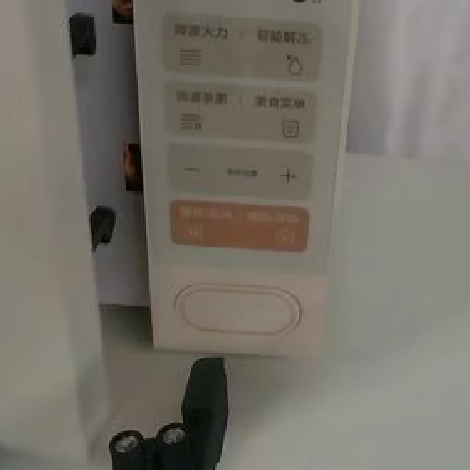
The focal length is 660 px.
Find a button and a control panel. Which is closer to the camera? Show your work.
Button: at (235, 311), depth: about 34.2 cm
Control panel: at (240, 69), depth: about 27.7 cm
Depths: 27.7 < 34.2
Closer: control panel
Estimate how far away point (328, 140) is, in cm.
29.3
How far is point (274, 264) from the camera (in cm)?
32.7
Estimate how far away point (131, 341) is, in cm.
36.8
